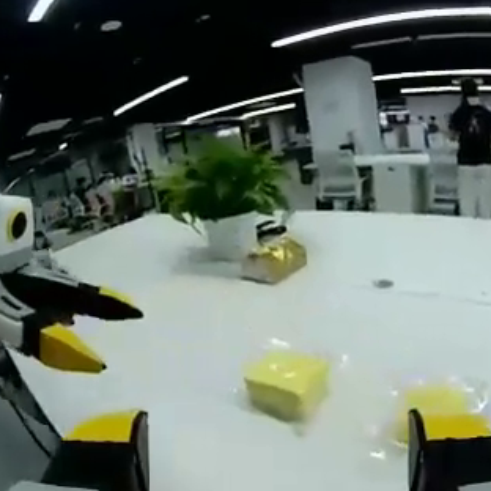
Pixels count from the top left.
Suppose the gripper picks items starting from the bottom of the frame and working up. Which of the potted plant or the square block at pixel column 288, row 384 does it pick second?

the potted plant

To touch the square block at pixel column 288, row 384, would the camera have to travel farther than the potted plant is from it?

no

Moving straight at a fixed speed, which of the square block at pixel column 288, row 384 or the potted plant would take the camera more seconds to touch?

the potted plant

